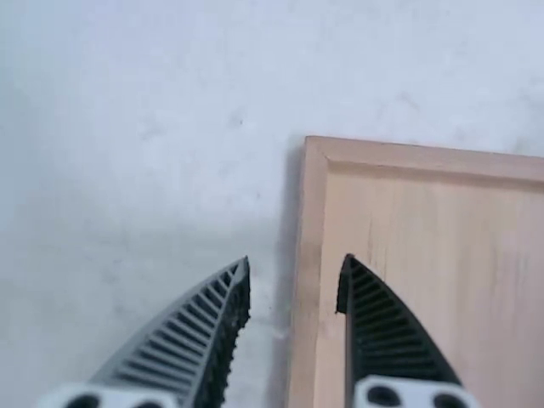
Q1. From where this photo was taken, how far away is point [38, 310]?
A1. That's 14.7 cm.

Q2. how far point [61, 126] from point [38, 310]
A2. Estimated: 7.3 cm.

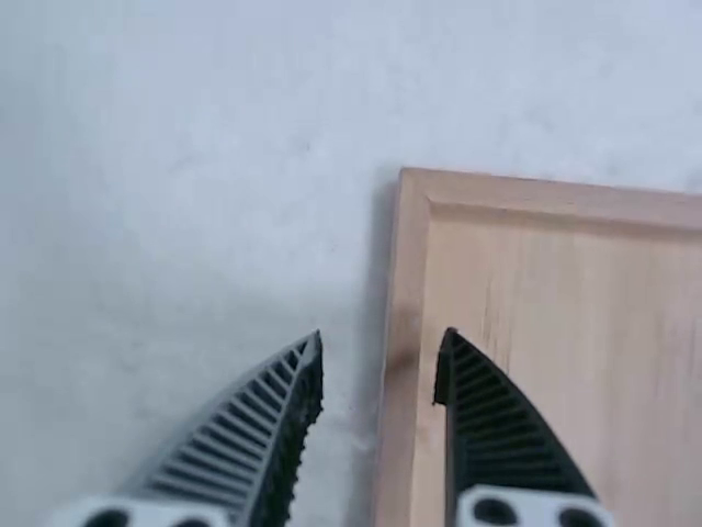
Q3. From where this photo was taken, how far away is point [364, 245]?
A3. That's 14.6 cm.

Q4. how far point [135, 434] from point [308, 261]
A4. Estimated: 6.8 cm.

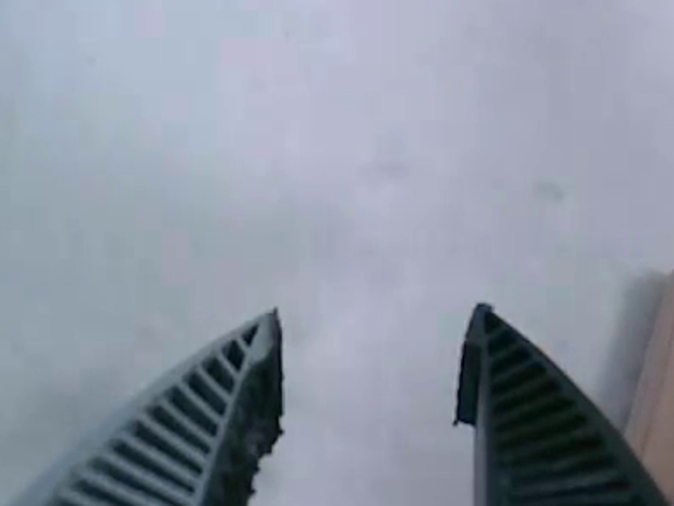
Q5. From where this photo was taken, how far away is point [351, 472]?
A5. That's 15.7 cm.

Q6. how far point [638, 78] from point [177, 217]
A6. Estimated: 10.6 cm.

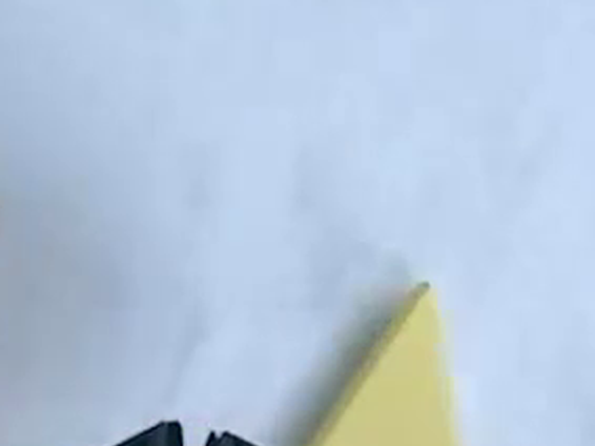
Q7. From where this photo was taken, how far away is point [200, 234]?
A7. That's 15.7 cm.

Q8. how far point [497, 135] from point [556, 339]
A8. Estimated: 3.5 cm.

